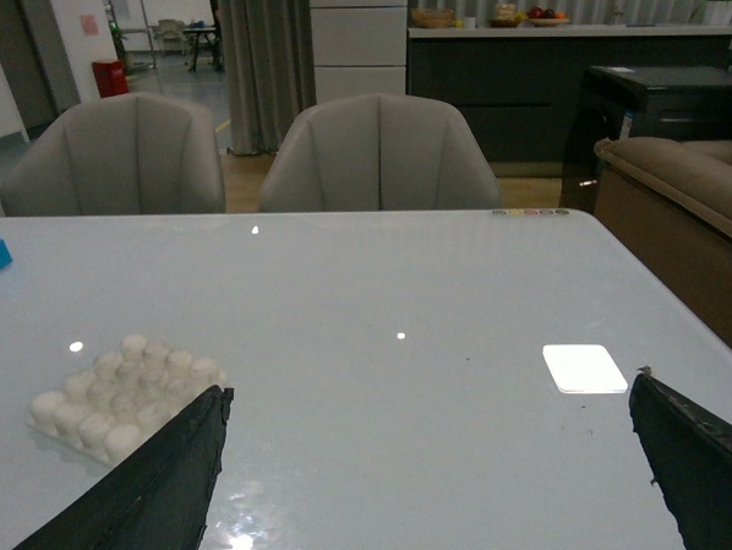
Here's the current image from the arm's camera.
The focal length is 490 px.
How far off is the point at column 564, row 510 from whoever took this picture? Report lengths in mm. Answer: Approx. 366 mm.
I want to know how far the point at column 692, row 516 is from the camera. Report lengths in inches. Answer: Approx. 3.2 in.
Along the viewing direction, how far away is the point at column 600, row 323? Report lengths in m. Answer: Approx. 0.577 m.
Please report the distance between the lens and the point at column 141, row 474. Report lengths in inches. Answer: Approx. 2.9 in.
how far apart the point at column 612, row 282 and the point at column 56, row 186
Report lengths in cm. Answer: Approx. 101.7 cm.
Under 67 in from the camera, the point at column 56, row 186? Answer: Yes.
